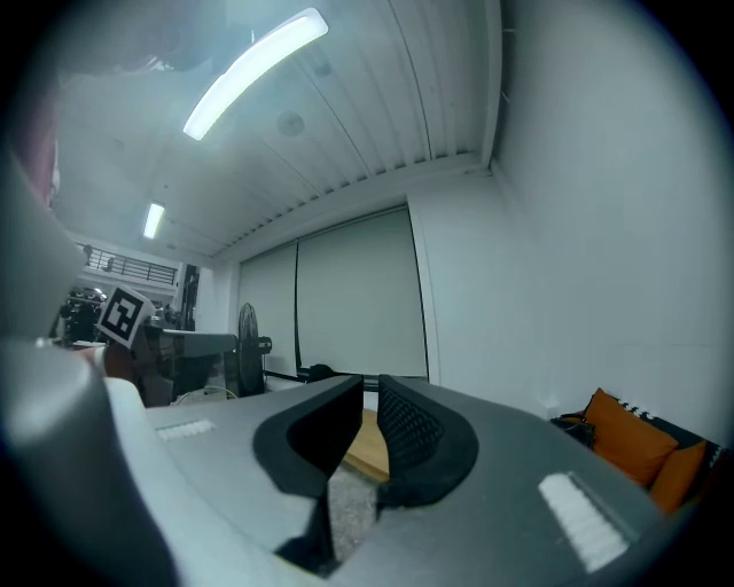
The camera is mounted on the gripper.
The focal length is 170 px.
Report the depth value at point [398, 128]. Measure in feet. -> 4.1 feet
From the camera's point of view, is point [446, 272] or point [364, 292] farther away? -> point [364, 292]
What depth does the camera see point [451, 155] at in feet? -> 5.0 feet
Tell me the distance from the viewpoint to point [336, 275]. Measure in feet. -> 7.1 feet
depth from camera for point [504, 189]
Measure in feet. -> 4.3 feet
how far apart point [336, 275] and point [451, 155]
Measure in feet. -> 6.4 feet
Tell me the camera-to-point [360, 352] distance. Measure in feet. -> 6.1 feet
